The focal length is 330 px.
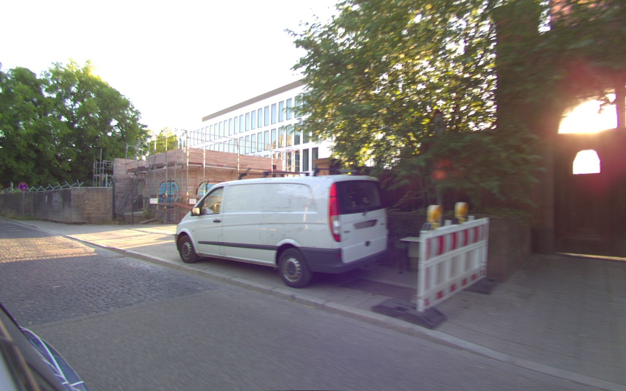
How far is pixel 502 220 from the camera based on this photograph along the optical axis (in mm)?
5595

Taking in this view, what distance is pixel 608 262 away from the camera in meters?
6.97

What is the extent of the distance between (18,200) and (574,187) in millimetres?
36016

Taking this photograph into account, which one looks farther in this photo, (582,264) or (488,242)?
(582,264)

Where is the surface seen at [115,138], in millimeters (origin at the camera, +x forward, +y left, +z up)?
(38551, 22860, 6373)

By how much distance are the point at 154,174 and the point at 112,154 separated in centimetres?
1944

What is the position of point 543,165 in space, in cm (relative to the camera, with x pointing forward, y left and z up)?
(519, -375, 44)

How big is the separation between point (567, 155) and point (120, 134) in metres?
44.0

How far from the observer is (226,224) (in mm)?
6494

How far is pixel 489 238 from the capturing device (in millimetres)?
5249

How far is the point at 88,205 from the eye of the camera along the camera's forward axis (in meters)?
19.5

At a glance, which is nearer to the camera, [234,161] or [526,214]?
[526,214]

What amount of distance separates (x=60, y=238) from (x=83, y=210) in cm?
664

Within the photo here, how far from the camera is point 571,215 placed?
7.73m

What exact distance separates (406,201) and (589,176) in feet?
13.8

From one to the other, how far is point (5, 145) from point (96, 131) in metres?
8.10

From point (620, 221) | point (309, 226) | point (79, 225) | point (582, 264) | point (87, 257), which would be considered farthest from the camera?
point (79, 225)

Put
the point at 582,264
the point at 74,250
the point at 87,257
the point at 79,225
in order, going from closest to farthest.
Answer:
1. the point at 582,264
2. the point at 87,257
3. the point at 74,250
4. the point at 79,225

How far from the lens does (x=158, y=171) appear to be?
76.7 feet

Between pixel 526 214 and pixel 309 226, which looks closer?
pixel 309 226

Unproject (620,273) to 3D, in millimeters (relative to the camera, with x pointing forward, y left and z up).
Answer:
(5946, -5708, -1410)

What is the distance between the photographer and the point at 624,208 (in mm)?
7166

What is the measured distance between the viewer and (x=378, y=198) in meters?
6.09
